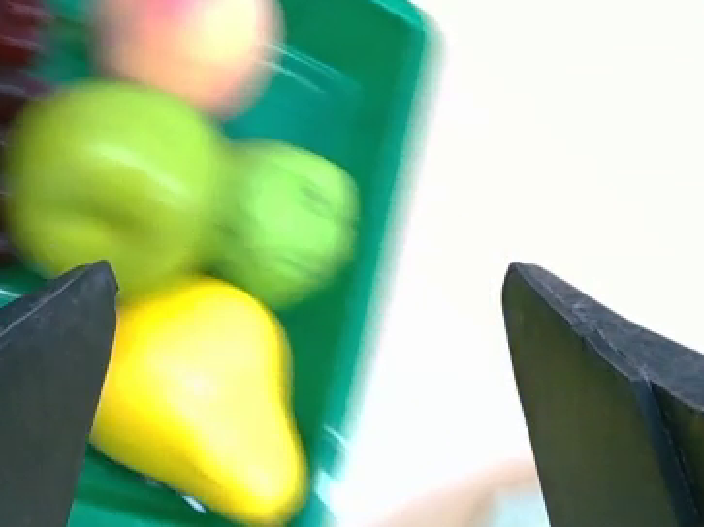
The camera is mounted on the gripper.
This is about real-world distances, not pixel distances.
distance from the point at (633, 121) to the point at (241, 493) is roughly 14.3 inches
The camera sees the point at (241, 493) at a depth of 10.2 inches.
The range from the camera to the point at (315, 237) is 11.5 inches.
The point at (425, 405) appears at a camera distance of 14.9 inches.
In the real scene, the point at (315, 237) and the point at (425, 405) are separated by 5.0 inches, point to point.
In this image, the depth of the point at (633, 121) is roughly 19.4 inches.
